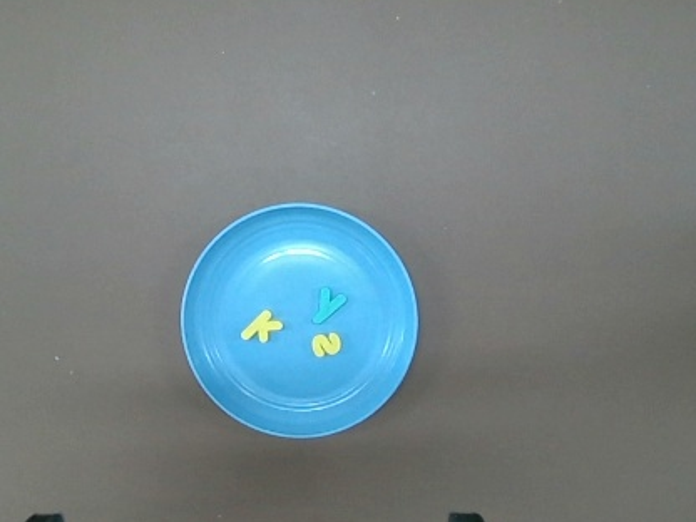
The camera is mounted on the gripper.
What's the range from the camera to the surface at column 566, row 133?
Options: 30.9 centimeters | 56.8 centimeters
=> 56.8 centimeters
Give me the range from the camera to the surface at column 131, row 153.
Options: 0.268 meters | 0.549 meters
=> 0.549 meters
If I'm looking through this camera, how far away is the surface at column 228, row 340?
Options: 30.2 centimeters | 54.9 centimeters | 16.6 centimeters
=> 54.9 centimeters
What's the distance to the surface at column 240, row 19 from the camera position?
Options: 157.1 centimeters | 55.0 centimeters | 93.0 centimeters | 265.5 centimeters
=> 55.0 centimeters
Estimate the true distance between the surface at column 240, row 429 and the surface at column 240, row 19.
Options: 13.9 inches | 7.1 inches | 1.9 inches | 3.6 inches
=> 13.9 inches
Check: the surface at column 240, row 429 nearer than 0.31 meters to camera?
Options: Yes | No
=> No
